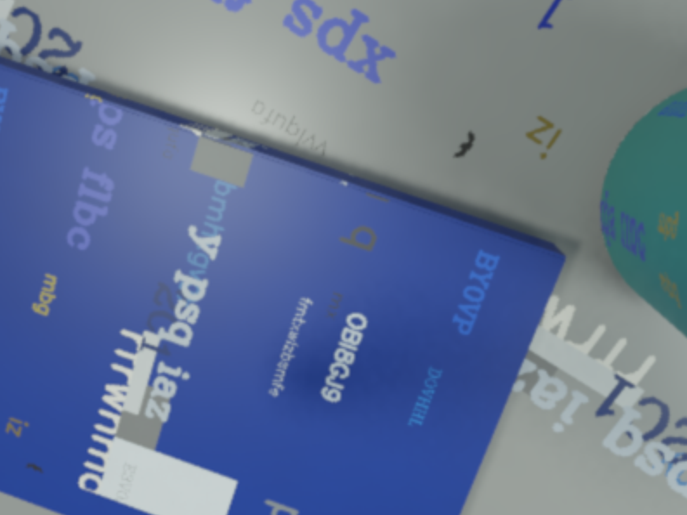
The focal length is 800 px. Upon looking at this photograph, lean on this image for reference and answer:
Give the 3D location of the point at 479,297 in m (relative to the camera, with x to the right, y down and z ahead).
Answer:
(0.040, 0.012, 0.236)

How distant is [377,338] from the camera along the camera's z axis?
242 millimetres

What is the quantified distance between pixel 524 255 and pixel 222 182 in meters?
0.091

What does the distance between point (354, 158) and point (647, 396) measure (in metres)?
0.121

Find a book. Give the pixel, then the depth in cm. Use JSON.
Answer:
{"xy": [189, 330], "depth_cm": 24.6}

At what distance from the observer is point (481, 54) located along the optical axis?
9.64 inches

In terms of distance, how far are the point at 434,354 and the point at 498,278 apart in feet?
0.098

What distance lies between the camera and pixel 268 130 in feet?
0.837

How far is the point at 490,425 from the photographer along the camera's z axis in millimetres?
244

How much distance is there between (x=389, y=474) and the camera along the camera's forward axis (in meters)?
0.250

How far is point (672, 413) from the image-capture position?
0.261 m

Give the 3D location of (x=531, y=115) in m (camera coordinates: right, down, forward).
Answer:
(0.057, -0.043, 0.247)

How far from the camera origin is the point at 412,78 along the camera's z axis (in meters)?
0.248

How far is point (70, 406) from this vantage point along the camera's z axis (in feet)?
0.837
